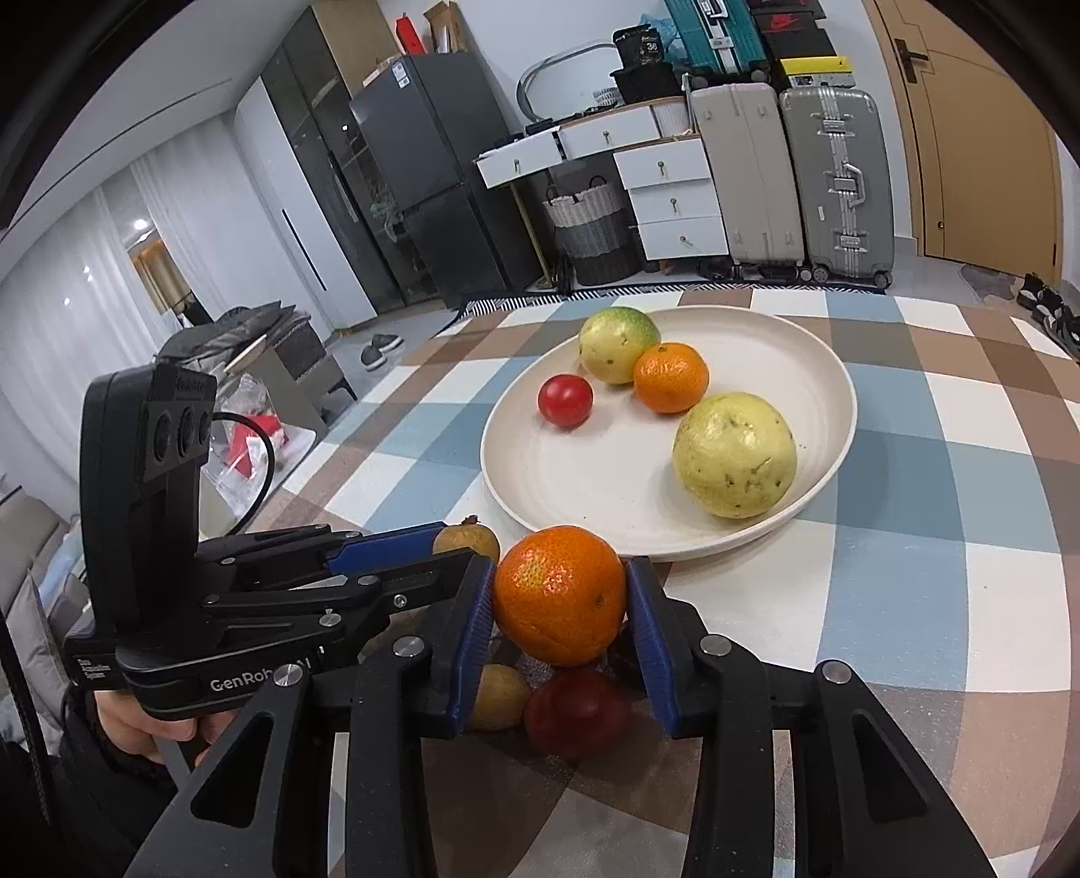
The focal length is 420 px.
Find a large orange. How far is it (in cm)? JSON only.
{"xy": [559, 595], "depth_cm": 11.7}
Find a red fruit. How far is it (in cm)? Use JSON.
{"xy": [578, 713], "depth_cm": 12.2}
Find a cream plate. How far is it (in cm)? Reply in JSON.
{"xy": [821, 379], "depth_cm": 20.8}
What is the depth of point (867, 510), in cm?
15.9
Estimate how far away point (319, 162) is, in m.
2.230
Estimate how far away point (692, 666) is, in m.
0.073
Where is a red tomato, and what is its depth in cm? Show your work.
Pixel: (565, 400)
Edges: (562, 429), (568, 373)
Size in pixels = sqrt((568 - 562)**2 + (429 - 373)**2) = 56 px
Actual size ~ 3.6 cm
Distance = focal length * actual size / size in pixels = 420 * 3.6 / 56 = 27.0 cm
